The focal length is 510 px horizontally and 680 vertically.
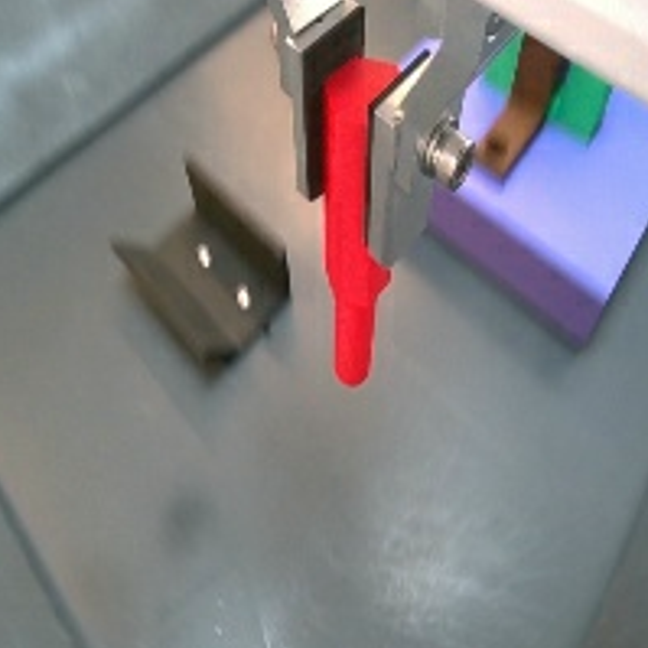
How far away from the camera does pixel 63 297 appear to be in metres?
0.438

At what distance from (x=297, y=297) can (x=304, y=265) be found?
0.087 ft

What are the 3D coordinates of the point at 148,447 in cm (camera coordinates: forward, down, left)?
(37.6, 6.8, 12.9)

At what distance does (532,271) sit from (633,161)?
114 mm

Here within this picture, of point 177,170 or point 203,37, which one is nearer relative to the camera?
point 177,170

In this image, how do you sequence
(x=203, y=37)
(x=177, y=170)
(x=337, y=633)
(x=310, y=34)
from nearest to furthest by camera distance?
(x=310, y=34), (x=337, y=633), (x=177, y=170), (x=203, y=37)

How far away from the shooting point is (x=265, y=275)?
1.390 ft

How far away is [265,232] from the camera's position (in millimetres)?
393

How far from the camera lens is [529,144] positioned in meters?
0.408

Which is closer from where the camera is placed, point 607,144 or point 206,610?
point 206,610

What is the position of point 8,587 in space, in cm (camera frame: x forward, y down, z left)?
(32.2, 12.4, 19.8)

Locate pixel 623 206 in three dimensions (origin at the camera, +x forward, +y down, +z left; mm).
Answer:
(379, -67, -229)

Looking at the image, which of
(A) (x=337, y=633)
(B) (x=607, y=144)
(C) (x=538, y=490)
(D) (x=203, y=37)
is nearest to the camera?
(A) (x=337, y=633)

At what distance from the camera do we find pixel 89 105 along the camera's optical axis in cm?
52.0

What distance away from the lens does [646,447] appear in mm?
356

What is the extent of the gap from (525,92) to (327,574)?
12.54 inches

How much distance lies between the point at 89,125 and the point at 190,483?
0.321 m

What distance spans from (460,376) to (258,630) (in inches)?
7.73

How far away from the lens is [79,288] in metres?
0.442

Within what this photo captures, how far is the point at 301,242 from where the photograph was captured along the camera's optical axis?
45.1 cm

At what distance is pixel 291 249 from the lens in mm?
448

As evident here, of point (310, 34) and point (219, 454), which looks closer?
point (310, 34)

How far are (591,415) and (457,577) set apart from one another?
13.8 cm
